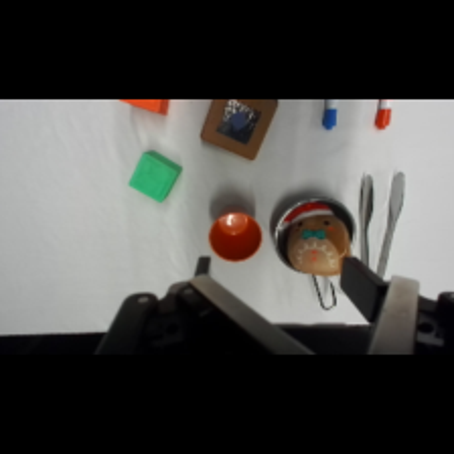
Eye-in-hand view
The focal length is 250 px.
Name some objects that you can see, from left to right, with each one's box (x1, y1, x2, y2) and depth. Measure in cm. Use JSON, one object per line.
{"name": "green block", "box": [130, 152, 182, 203], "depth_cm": 37.0}
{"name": "brown picture frame", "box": [201, 99, 278, 160], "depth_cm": 36.9}
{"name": "orange cup", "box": [209, 213, 261, 261], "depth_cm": 45.0}
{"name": "metal pan", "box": [272, 197, 357, 272], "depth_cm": 42.7}
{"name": "gingerbread man toy", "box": [286, 203, 351, 276], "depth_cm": 37.5}
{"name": "blue marker", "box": [322, 99, 338, 130], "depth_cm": 38.4}
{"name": "silver knife", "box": [361, 174, 373, 266], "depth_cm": 42.8}
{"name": "red marker", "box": [375, 99, 391, 130], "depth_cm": 38.4}
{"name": "silver knife", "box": [377, 172, 405, 278], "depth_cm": 43.8}

